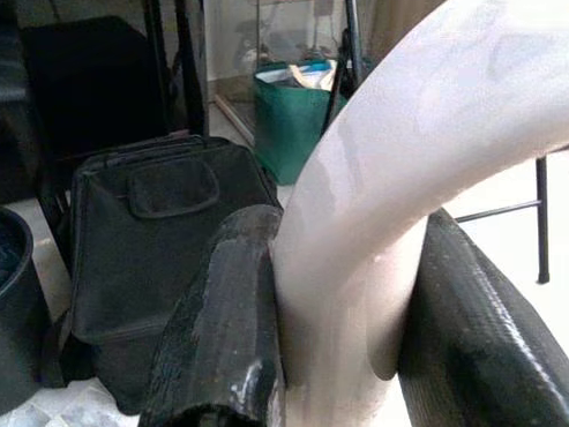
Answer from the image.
How far from the camera would you say the spot at column 109, row 327 is?
60.8 centimetres.
How far from the camera would you say the spot at column 562, row 282 is?
101.3 centimetres.
How far from the camera would you say the spot at column 453, row 229 is?
7.4 centimetres.
How far from the camera would you say the spot at column 84, row 304 is?
63.8 centimetres.
How far from the camera would you say the spot at column 34, row 187 is?
80.1 centimetres.
How far from the camera would you say the spot at column 62, row 240 is?
84.8 centimetres.
depth of the spot at column 121, row 420
75.0 centimetres.
What's the spatial distance between the spot at column 562, row 282 and the spot at column 109, row 327?
94.4 centimetres.
